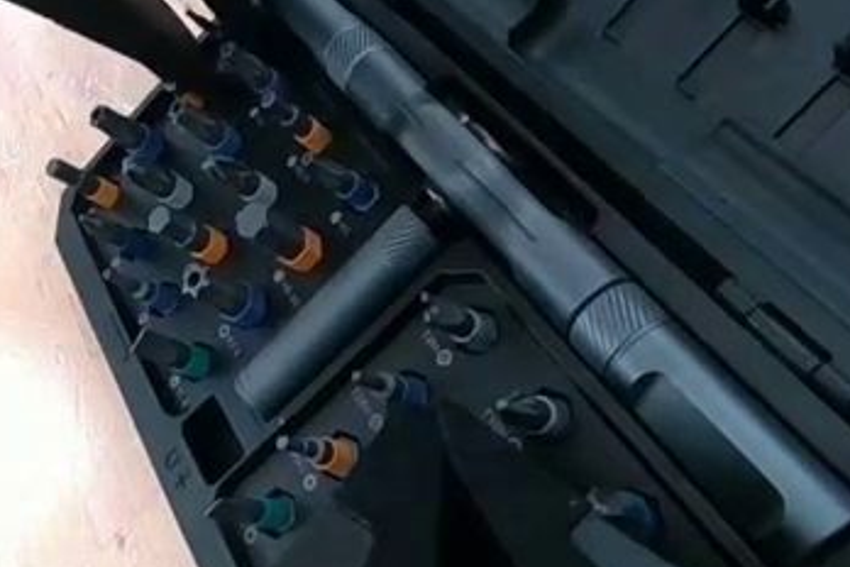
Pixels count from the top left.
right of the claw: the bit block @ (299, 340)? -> no
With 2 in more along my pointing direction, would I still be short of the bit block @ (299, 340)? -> no
